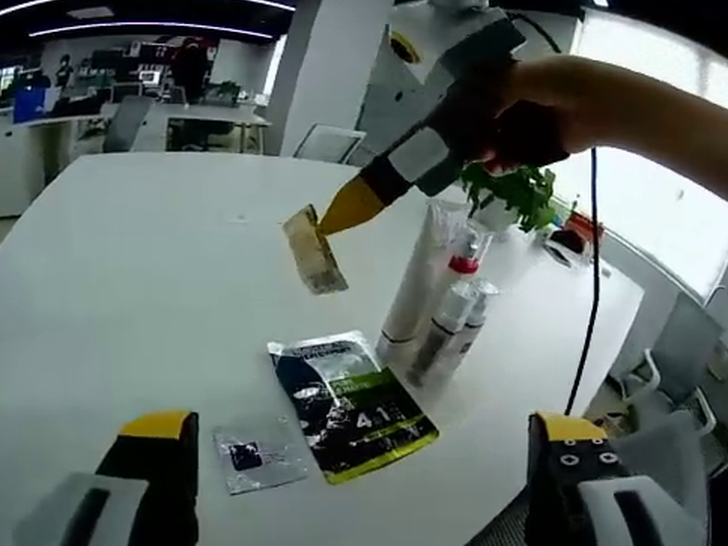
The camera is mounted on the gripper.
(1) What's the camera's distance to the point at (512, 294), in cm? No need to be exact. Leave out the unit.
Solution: 62
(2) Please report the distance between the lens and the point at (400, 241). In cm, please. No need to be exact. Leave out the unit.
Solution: 69
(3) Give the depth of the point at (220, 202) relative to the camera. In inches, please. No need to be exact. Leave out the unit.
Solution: 24
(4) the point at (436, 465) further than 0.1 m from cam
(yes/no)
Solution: yes
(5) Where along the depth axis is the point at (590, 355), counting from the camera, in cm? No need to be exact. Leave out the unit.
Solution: 49
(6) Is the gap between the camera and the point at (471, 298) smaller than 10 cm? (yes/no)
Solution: no
